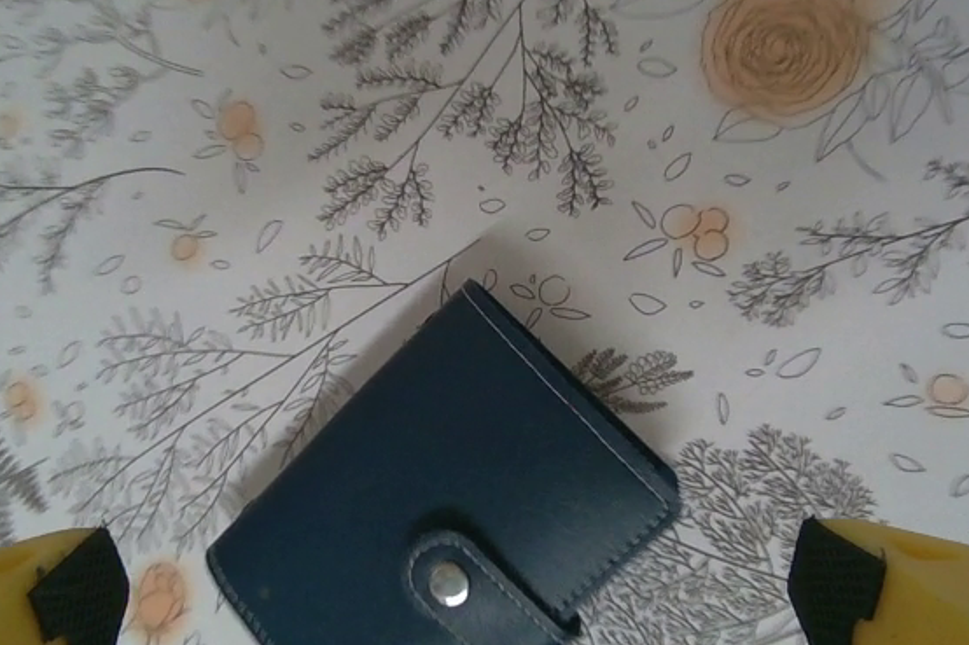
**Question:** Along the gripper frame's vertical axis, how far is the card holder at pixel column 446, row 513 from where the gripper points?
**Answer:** Move 5 centimeters down.

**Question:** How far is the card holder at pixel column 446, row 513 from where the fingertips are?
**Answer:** 7 centimeters away.

